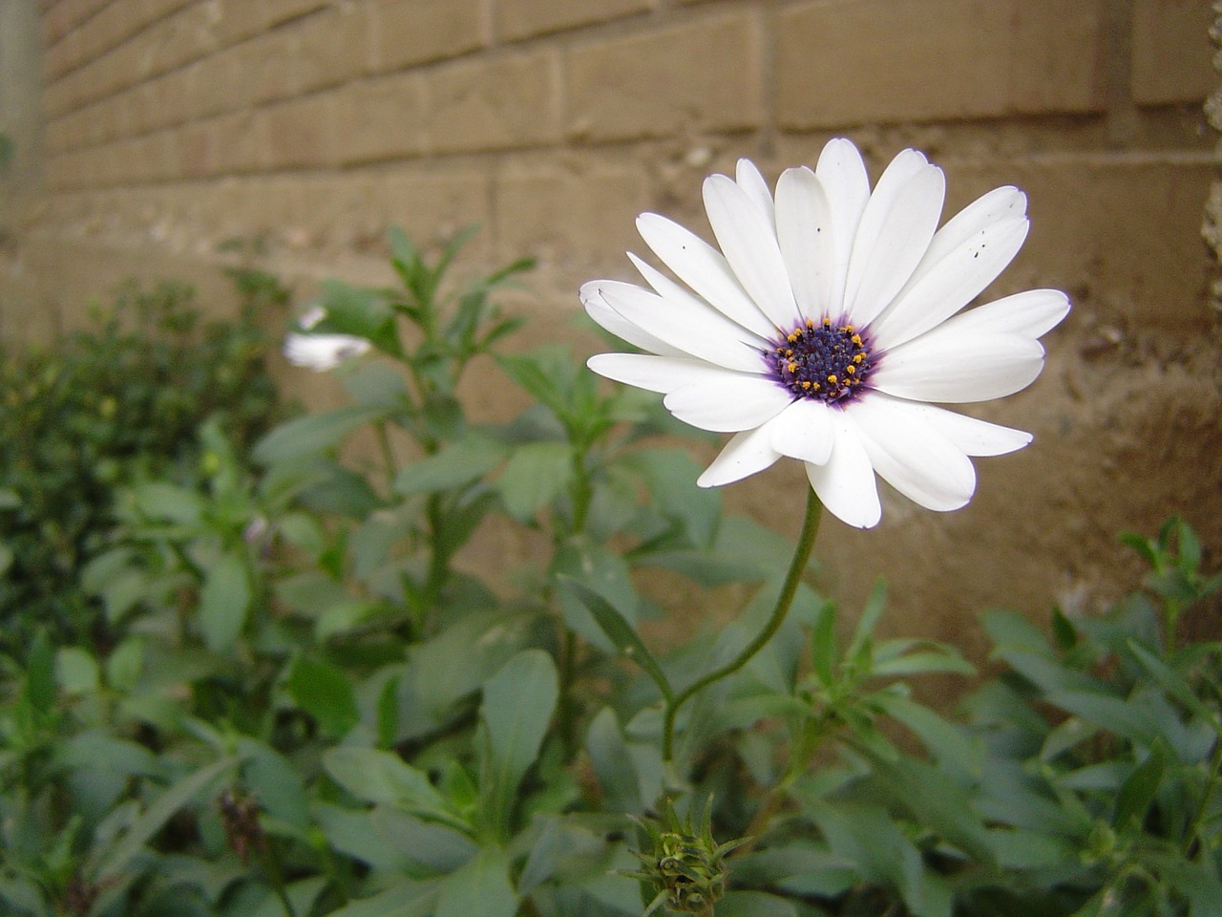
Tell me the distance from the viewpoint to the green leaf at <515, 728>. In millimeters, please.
217
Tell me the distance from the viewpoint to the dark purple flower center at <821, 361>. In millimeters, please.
174
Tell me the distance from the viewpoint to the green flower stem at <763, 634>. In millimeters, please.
171
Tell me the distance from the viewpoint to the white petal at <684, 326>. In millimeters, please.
166
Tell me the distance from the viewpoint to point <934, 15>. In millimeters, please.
274
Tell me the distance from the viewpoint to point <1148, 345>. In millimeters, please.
257
